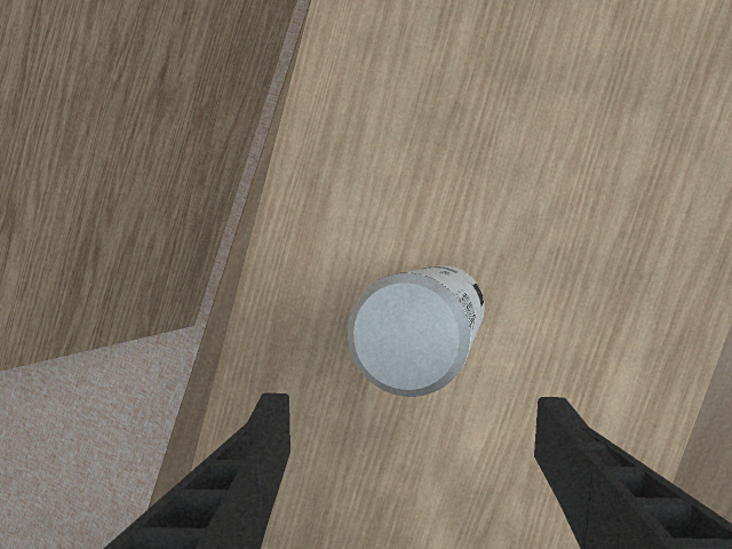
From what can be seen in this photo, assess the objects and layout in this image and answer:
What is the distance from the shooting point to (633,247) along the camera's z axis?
0.321m

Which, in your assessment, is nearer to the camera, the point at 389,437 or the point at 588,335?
the point at 588,335

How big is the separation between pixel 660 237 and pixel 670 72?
0.316 ft

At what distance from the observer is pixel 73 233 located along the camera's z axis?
71.2 centimetres

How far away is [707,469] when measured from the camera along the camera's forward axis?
0.316 m

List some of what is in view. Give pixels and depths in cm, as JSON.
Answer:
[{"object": "can", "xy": [415, 328], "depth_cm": 22.2}]

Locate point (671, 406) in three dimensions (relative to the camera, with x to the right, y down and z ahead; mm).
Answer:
(183, 79, 319)

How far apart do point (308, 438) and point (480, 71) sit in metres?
0.275

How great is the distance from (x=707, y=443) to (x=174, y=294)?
878 mm

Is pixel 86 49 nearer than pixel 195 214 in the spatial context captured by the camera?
Yes

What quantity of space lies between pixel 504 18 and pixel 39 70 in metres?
0.513

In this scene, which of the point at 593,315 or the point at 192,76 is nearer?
the point at 593,315

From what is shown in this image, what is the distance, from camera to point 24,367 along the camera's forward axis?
4.014ft

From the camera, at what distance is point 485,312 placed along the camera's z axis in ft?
1.133

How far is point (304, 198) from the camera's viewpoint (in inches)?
14.75

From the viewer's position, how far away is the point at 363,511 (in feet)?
1.224

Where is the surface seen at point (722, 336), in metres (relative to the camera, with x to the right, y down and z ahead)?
(0.208, 0.036, 0.310)

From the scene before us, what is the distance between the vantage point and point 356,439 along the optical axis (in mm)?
372
